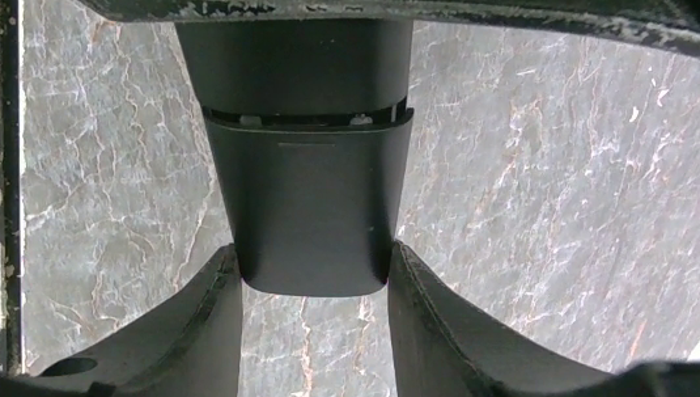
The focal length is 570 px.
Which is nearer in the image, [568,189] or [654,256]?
[568,189]

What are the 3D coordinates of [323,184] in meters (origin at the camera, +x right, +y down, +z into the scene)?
(-0.005, -0.003, 0.115)

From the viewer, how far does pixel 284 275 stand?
138 millimetres

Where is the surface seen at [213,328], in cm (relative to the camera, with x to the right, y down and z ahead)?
(-2.3, 2.2, 9.5)

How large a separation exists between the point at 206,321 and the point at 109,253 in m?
0.16

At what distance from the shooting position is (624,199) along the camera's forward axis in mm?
424

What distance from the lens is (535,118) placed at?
1.068 feet

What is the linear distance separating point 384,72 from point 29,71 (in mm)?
145

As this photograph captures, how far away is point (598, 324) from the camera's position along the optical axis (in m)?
0.52

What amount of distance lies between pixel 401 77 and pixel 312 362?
10.64 inches

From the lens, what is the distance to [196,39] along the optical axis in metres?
0.09

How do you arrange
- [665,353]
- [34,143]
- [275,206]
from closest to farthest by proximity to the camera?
[275,206], [34,143], [665,353]

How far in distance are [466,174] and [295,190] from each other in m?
0.22

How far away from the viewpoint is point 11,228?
0.21 m

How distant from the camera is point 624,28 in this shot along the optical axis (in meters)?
0.07

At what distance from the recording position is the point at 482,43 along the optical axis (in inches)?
10.89

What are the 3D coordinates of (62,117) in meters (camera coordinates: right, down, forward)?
(-0.103, -0.029, 0.196)

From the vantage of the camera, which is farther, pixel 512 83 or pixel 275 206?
pixel 512 83

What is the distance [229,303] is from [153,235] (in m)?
0.15

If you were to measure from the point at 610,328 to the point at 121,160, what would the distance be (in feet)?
1.56

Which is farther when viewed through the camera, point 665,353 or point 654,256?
point 665,353

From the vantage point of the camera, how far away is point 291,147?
106mm

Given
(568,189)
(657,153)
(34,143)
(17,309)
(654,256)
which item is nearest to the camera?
(34,143)
